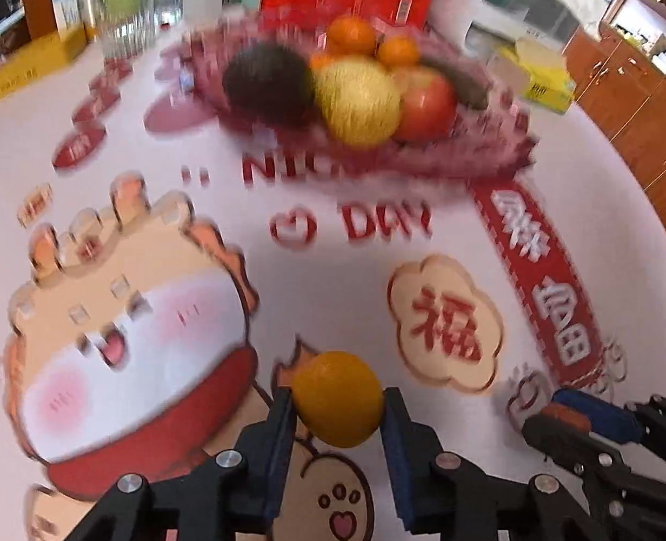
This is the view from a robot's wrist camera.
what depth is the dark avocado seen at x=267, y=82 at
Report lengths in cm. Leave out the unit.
17.2
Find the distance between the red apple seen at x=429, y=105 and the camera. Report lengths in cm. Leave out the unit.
22.5
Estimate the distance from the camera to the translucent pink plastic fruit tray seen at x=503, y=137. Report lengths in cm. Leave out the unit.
22.4
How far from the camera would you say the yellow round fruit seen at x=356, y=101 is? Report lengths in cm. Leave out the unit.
19.8
